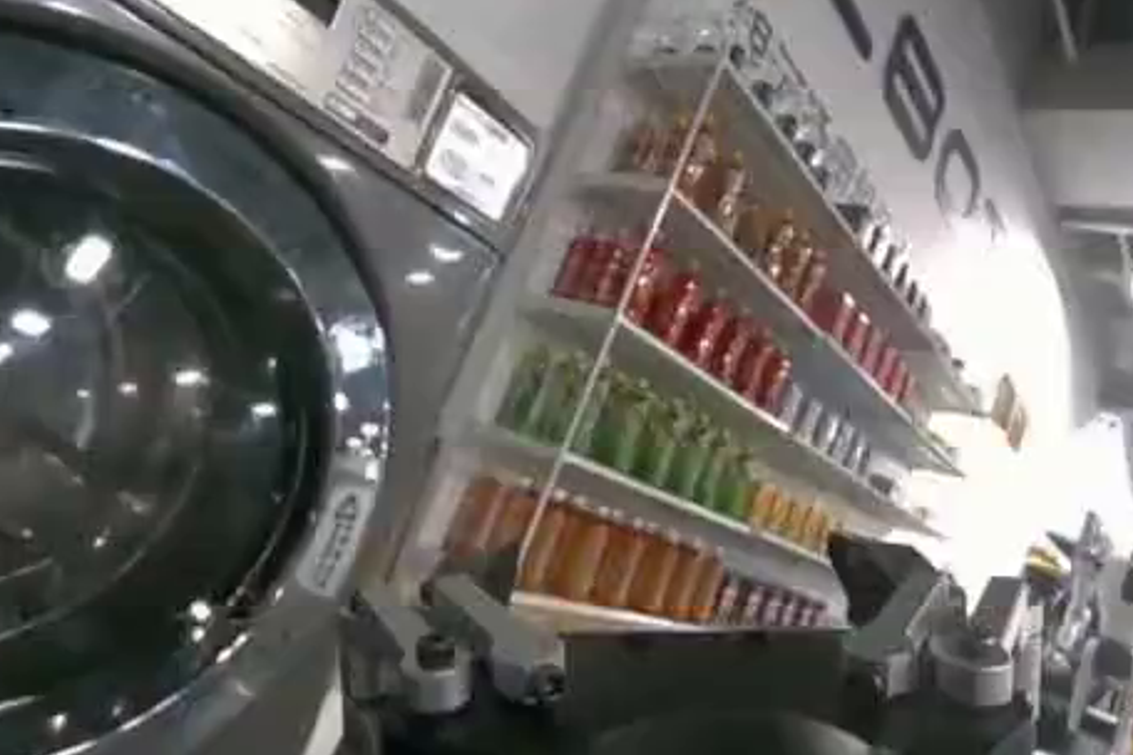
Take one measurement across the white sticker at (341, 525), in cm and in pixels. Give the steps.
Physical size ≈ 10.5 cm
Opposite edges: (315, 593), (358, 484)
Size in pixels = √((358 − 315)² + (593 − 484)²) = 117 px
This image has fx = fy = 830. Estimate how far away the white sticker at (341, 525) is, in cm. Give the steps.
Depth = focal length × physical size ÷ size in pixels = 830 × 10.5 ÷ 117 = 74.5 cm
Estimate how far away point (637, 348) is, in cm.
201.4
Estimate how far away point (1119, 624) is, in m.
4.14
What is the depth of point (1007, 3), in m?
4.25
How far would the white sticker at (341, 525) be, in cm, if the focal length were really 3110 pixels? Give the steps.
Depth = focal length × physical size ÷ size in pixels = 3110 × 10.5 ÷ 117 = 279.1 cm
